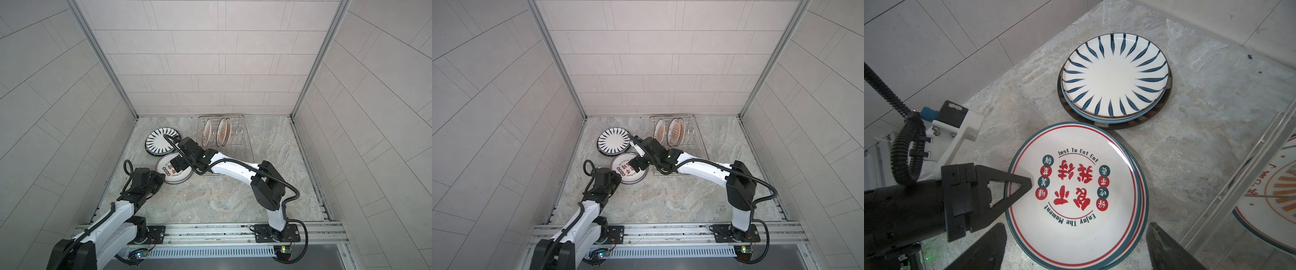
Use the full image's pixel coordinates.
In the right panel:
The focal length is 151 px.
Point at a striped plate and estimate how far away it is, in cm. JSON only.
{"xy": [1114, 74], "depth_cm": 30.7}
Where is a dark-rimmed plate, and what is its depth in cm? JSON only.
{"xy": [1156, 112], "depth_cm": 26.5}
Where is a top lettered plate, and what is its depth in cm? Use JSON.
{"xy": [1075, 186], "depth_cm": 24.2}
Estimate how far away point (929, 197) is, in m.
0.14
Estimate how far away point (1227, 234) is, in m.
0.21
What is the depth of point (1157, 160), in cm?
26.0
